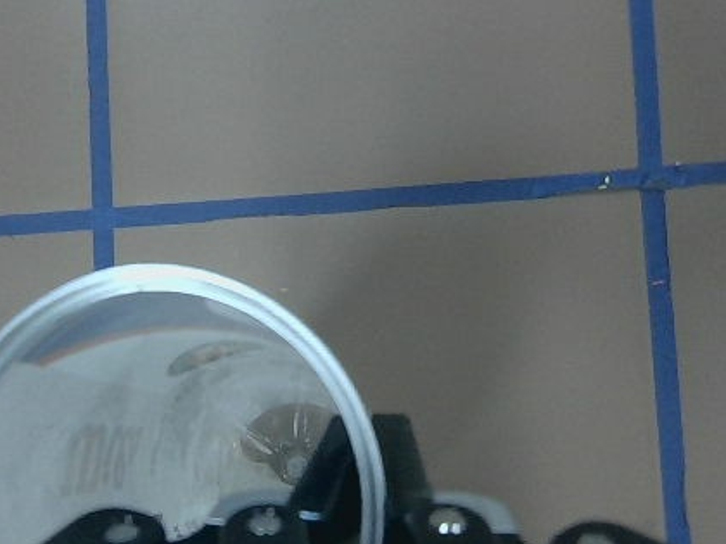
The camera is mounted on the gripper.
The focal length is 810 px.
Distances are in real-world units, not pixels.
(1) Measure the straight-line distance from pixel (201, 537) to pixel (655, 289).
Solution: Approximately 28.0 centimeters.
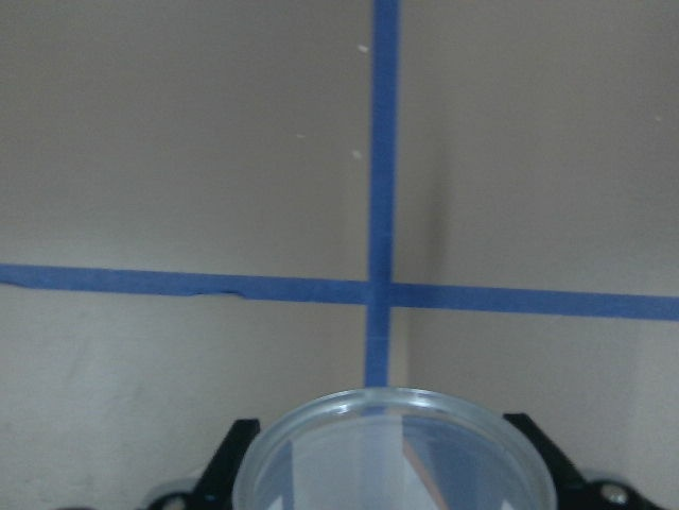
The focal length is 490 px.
(2) Measure the straight-line distance from pixel (331, 409) to pixel (648, 57).
Solution: Approximately 17.2 centimeters.
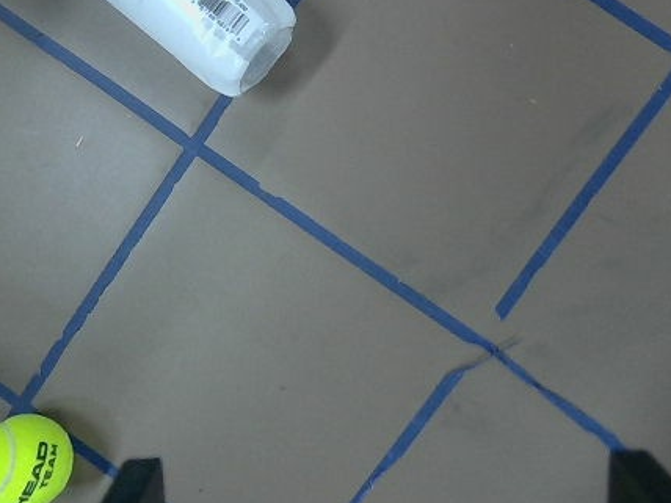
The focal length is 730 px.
(3) Measure the straight-line distance from pixel (646, 275) to pixel (303, 8).
Solution: Approximately 29.7 centimeters.
